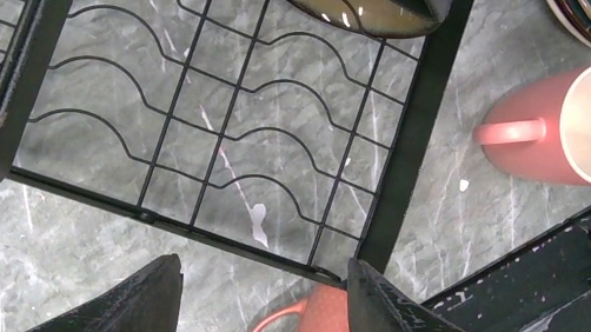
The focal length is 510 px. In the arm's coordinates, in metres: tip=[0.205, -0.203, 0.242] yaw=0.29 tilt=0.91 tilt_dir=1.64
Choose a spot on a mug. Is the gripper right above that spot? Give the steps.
Mug: at (546, 140)
Where the gripper would land: (196, 233)
Offset right in the picture ≈ 0.223 m
Offset up in the picture ≈ 0.064 m
Picture right, in the arm's axes = (cos(yaw), sin(yaw)) = (cos(0.29), sin(0.29)) = (0.958, 0.286)
Picture up, in the arm's axes = (-sin(yaw), cos(yaw)) = (-0.286, 0.958)
Move = offset right × picture right + offset up × picture up = 0.223 × (0.958, 0.286) + 0.064 × (-0.286, 0.958) = (0.195, 0.125) m
Goal = tip + move = (0.205, -0.203) + (0.195, 0.125) = (0.400, -0.078) m
Distance to move = √(0.195² + 0.125²) = 0.232 m
Lined up (within 0.02 m)? 0.232 ≥ 0.02, so no
